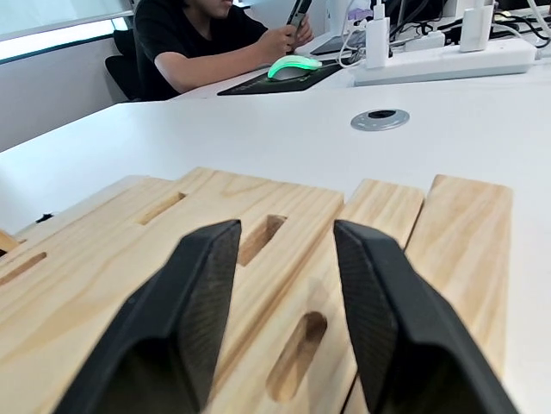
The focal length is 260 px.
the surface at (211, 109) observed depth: 496 millimeters.
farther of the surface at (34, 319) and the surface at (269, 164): The surface at (269, 164).
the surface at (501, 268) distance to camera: 94 millimeters.
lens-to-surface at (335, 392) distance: 74 millimeters.
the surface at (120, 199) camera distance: 207 millimeters.
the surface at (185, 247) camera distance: 71 millimeters.
